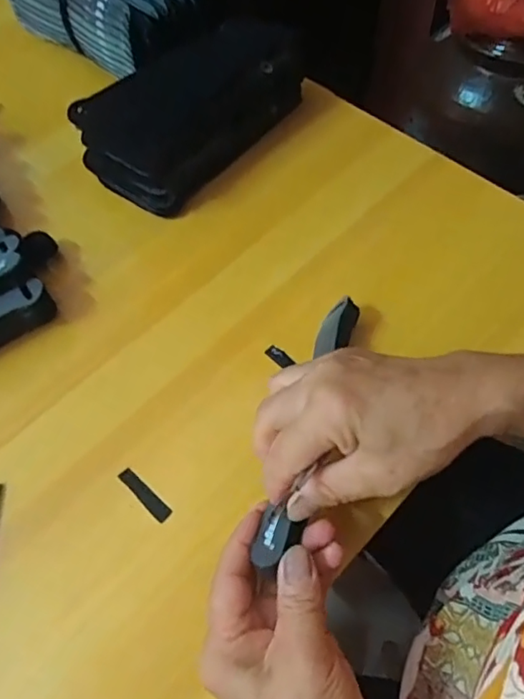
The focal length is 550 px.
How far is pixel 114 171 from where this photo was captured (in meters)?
0.45

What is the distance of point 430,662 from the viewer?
33.0 cm

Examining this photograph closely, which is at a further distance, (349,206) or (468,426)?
(349,206)

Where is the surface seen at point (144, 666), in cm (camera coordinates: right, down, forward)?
(-7.0, 18.9, 32.6)

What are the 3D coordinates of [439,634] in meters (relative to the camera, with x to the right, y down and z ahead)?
(0.107, 0.172, 0.331)

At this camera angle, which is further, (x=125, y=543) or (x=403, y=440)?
(x=125, y=543)

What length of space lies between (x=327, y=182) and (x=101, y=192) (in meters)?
0.20

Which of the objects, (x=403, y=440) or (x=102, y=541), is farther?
(x=102, y=541)

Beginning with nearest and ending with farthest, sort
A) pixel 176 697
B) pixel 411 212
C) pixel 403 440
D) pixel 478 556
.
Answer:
1. pixel 403 440
2. pixel 176 697
3. pixel 478 556
4. pixel 411 212

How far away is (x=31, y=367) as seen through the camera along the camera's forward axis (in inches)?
16.38

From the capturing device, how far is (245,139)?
1.655ft

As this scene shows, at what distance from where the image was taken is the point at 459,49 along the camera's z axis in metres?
0.88

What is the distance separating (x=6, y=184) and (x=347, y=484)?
43.6 centimetres

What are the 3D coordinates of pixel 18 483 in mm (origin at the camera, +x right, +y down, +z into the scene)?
(-162, 89, 364)

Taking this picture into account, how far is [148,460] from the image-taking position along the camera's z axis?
1.207 feet

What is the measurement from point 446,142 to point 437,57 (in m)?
0.14

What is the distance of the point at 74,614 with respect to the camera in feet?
1.10

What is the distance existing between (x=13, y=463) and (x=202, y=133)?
0.31 meters

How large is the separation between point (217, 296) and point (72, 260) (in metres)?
0.13

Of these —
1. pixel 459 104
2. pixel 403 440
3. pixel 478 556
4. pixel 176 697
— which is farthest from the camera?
pixel 459 104

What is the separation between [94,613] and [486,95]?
0.91m

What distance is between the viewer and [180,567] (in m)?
0.34

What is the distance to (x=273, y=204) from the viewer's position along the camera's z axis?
49.1cm
